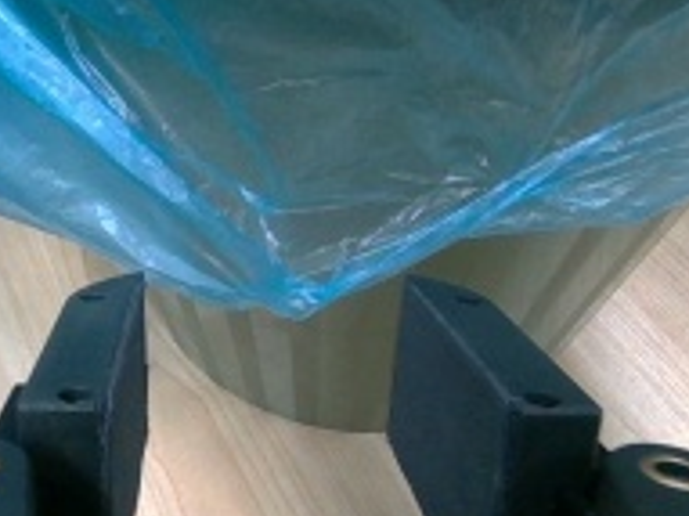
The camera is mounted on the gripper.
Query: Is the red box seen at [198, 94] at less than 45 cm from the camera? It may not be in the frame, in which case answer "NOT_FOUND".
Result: NOT_FOUND
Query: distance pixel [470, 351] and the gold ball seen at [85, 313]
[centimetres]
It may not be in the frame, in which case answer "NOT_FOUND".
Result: NOT_FOUND
Query: Where in the image do you see a small round waste bin, and how far from the camera (in centimetres)? It may not be in the frame, in which case answer "NOT_FOUND".
Result: [319, 366], 21.9 cm
